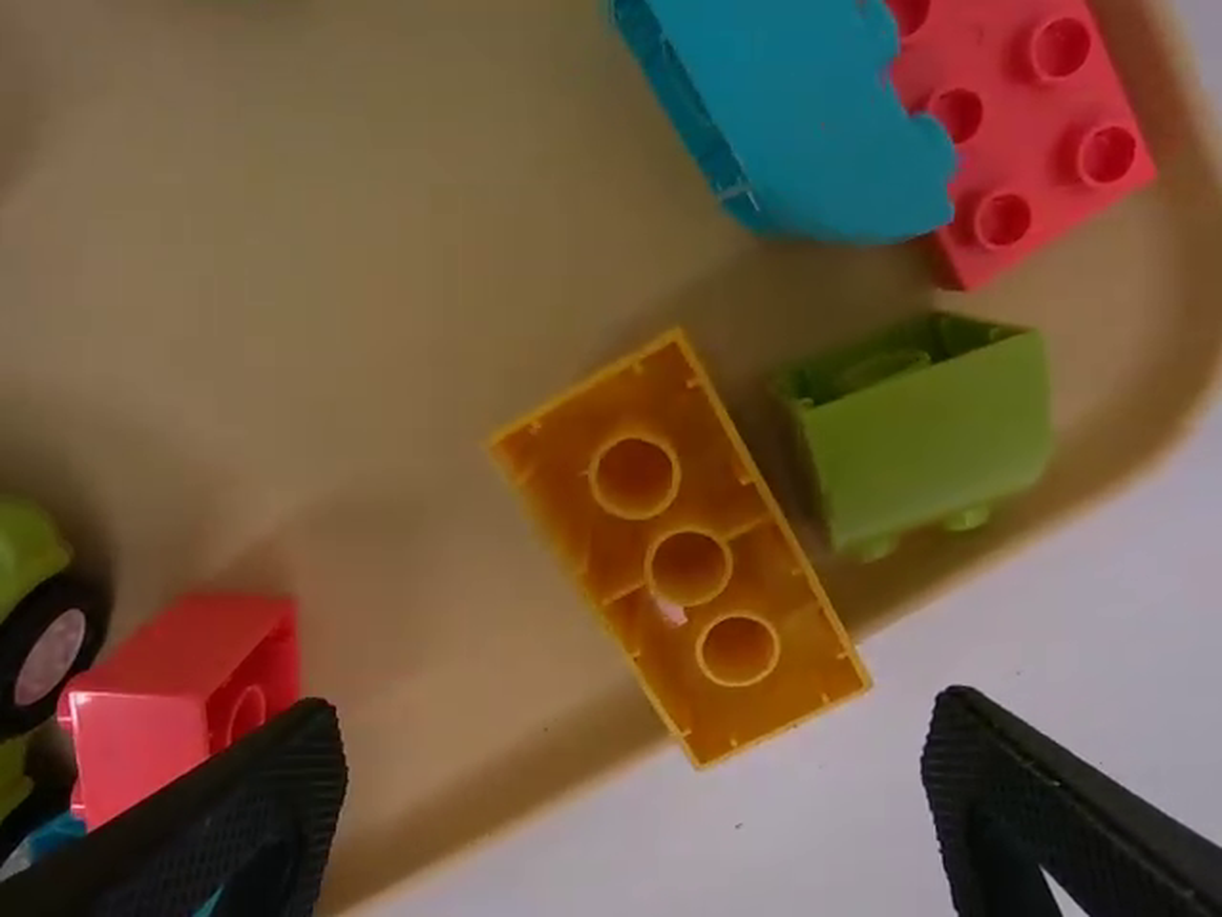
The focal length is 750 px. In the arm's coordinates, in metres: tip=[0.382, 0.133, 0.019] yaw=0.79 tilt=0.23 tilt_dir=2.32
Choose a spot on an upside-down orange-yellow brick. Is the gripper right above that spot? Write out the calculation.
Upside-down orange-yellow brick: pixel (682, 554)
Spot straight below the gripper: (629, 658)
Gap right in the picture ≈ 0.008 m
Gap up in the picture ≈ 0.015 m
Picture right, in the arm's axes = (cos(yaw), sin(yaw)) = (cos(0.79), sin(0.79)) = (0.704, 0.710)
Picture up, in the arm's axes = (-sin(yaw), cos(yaw)) = (-0.710, 0.704)
Move = gap right × picture right + gap up × picture up = 0.008 × (0.704, 0.710) + 0.015 × (-0.710, 0.704) = (-0.005, 0.016) m
New position = tip + move = (0.382, 0.133) + (-0.005, 0.016) = (0.377, 0.149) m
Length of the move = √((-0.005)² + 0.016²) = 0.017 m
Lined up (within 0.02 m)? 0.017 < 0.02, so yes
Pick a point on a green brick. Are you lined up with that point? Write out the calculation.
Green brick: pixel (927, 430)
Spot straight below the gripper: (629, 658)
Gap right in the picture ≈ 0.040 m
Gap up in the picture ≈ 0.036 m
Picture right, in the arm's axes = (cos(yaw), sin(yaw)) = (cos(0.79), sin(0.79)) = (0.704, 0.710)
Picture up, in the arm's axes = (-sin(yaw), cos(yaw)) = (-0.710, 0.704)
Move = gap right × picture right + gap up × picture up = 0.040 × (0.704, 0.710) + 0.036 × (-0.710, 0.704) = (0.003, 0.054) m
New position = tip + move = (0.382, 0.133) + (0.003, 0.054) = (0.385, 0.187) m
Length of the move = √(0.003² + 0.054²) = 0.054 m
Lined up (within 0.02 m)? 0.054 ≥ 0.02, so no
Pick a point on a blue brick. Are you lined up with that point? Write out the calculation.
Blue brick: pixel (802, 115)
Spot straight below the gripper: (629, 658)
Gap right in the picture ≈ 0.022 m
Gap up in the picture ≈ 0.075 m
Picture right, in the arm's axes = (cos(yaw), sin(yaw)) = (cos(0.79), sin(0.79)) = (0.704, 0.710)
Picture up, in the arm's axes = (-sin(yaw), cos(yaw)) = (-0.710, 0.704)
Move = gap right × picture right + gap up × picture up = 0.022 × (0.704, 0.710) + 0.075 × (-0.710, 0.704) = (-0.038, 0.068) m
New position = tip + move = (0.382, 0.133) + (-0.038, 0.068) = (0.344, 0.201) m
Length of the move = √((-0.038)² + 0.068²) = 0.078 m
Lined up (within 0.02 m)? 0.078 ≥ 0.02, so no
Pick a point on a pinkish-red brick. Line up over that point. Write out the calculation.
Pinkish-red brick: pixel (188, 690)
Spot straight below the gripper: (629, 658)
Gap right in the picture ≈ -0.066 m
Gap up in the picture ≈ -0.002 m
Picture right, in the arm's axes = (cos(yaw), sin(yaw)) = (cos(0.79), sin(0.79)) = (0.704, 0.710)
Picture up, in the arm's axes = (-sin(yaw), cos(yaw)) = (-0.710, 0.704)
Move = gap right × picture right + gap up × picture up = -0.066 × (0.704, 0.710) + (-0.002) × (-0.710, 0.704) = (-0.045, -0.048) m
New position = tip + move = (0.382, 0.133) + (-0.045, -0.048) = (0.337, 0.085) m
Length of the move = √((-0.045)² + (-0.048)²) = 0.066 m
Lined up before moving (within 0.02 m)? 0.066 ≥ 0.02, so no
